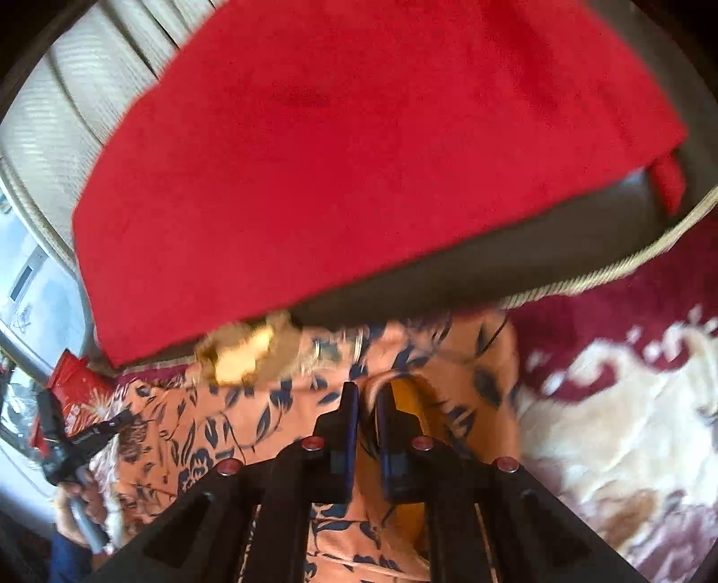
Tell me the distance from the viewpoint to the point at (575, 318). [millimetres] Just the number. 169
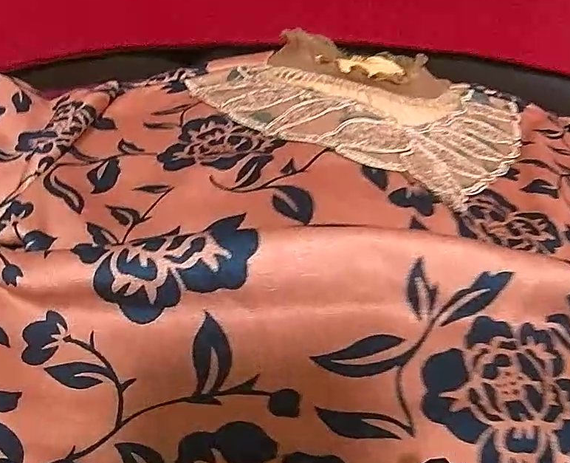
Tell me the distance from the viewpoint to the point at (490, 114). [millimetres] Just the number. 358
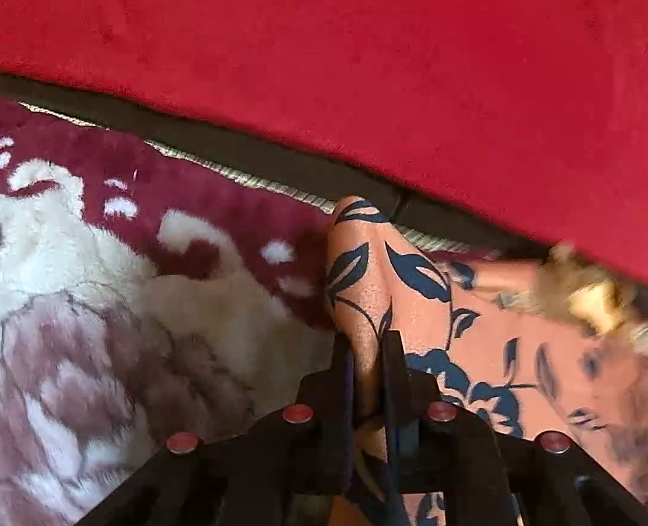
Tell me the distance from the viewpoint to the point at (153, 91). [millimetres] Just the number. 210
